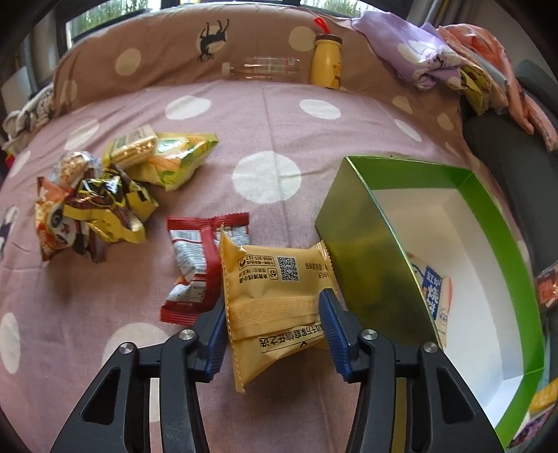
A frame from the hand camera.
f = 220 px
Query: I need the actual distance from point x=285, y=278 to point x=379, y=190, not the on-screen one. (Unit: cm) No need to be exact.
Result: 11 cm
Query: What's the camera depth reading for point x=431, y=174? (Unit: cm) No need to be exact.
Result: 16 cm
Query: Which lies at a shorter distance from the camera: point x=379, y=190 or point x=259, y=108?
Result: point x=379, y=190
Query: How far apart, point to point, are point x=203, y=388 and point x=259, y=108? (Unit: cm) No need to be exact.
Result: 32 cm
